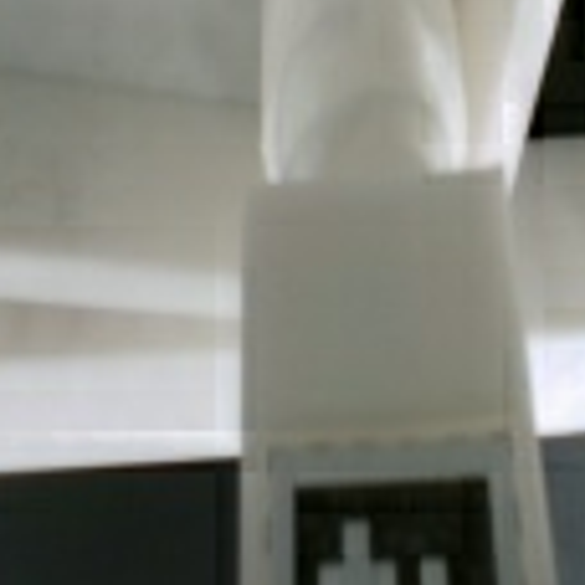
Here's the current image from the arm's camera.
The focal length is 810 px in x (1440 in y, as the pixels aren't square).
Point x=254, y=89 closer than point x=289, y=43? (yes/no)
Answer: No
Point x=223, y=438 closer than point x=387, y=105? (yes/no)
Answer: No
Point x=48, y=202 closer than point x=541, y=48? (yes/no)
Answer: No
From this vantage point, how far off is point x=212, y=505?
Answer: 223mm
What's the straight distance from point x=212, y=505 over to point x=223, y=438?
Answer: 67mm
